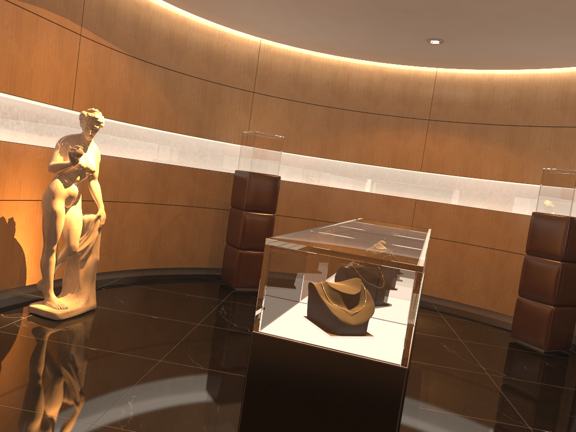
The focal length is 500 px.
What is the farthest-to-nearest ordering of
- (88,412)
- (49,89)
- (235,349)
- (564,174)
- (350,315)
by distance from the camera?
1. (564,174)
2. (49,89)
3. (235,349)
4. (88,412)
5. (350,315)

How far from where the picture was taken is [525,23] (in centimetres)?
490

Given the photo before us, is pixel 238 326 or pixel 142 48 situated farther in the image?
pixel 142 48

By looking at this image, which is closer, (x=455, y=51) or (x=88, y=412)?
(x=88, y=412)

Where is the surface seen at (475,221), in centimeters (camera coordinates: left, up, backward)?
(-259, -8, -688)

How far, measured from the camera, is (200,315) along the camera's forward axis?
4.98 metres

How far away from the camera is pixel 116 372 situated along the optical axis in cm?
340

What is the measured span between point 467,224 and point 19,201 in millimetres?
5500

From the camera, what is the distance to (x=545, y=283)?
542cm

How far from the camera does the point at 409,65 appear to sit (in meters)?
7.08

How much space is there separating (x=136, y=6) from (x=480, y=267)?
214 inches

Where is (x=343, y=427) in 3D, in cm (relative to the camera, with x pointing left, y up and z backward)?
(-21, -79, -187)

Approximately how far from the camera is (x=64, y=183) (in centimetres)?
425

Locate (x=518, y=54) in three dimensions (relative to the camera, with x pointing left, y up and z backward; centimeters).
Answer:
(-273, 191, -591)

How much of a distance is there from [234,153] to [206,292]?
2042 mm

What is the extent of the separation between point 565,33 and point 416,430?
419 centimetres

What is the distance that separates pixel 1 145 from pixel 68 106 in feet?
2.87

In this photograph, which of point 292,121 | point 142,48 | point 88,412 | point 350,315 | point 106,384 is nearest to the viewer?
point 350,315

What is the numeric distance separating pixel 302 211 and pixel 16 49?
4.22 metres

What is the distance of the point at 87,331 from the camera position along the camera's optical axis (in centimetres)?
411

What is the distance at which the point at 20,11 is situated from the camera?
14.0ft

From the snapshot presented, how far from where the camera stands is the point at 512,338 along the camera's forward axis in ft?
19.1

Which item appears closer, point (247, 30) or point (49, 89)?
point (49, 89)
